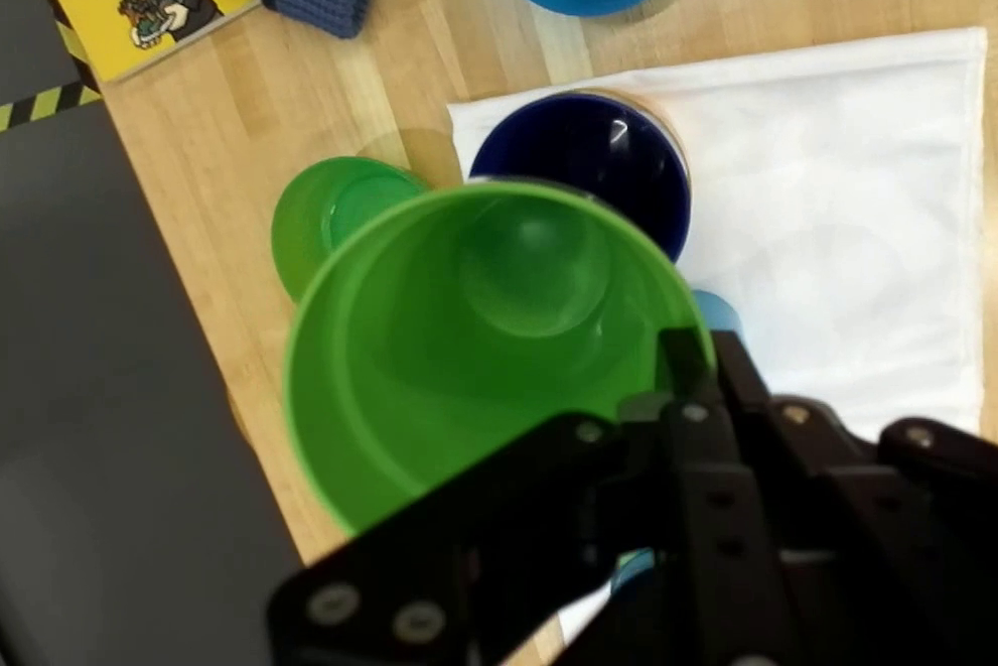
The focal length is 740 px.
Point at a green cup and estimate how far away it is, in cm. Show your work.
Position in the image: (345, 188)
Opposite edges: (273, 258), (384, 164)
Apparent size = √((384 − 273)² + (258 − 164)²) = 145 px
Actual size ≈ 9.4 cm
Depth = focal length × actual size ÷ apparent size = 740 × 9.4 ÷ 145 = 48.0 cm
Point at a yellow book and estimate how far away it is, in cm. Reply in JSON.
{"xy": [144, 4], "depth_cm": 48.3}
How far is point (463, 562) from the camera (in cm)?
9.0
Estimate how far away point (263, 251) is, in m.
0.531
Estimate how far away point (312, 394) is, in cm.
18.7
